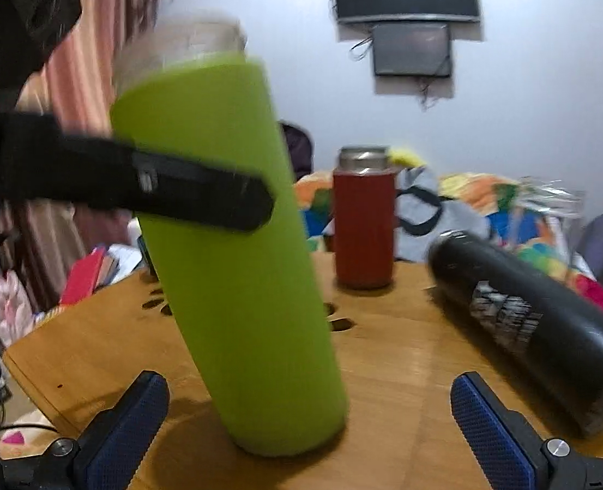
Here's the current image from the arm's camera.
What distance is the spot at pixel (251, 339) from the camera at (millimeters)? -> 115 mm.
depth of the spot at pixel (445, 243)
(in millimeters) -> 264 mm.
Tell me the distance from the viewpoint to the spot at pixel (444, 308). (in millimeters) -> 267 mm.
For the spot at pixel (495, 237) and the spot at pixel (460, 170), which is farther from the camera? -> The spot at pixel (460, 170).
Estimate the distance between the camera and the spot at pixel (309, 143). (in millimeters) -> 1183 mm.
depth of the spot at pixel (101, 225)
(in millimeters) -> 1723 mm.
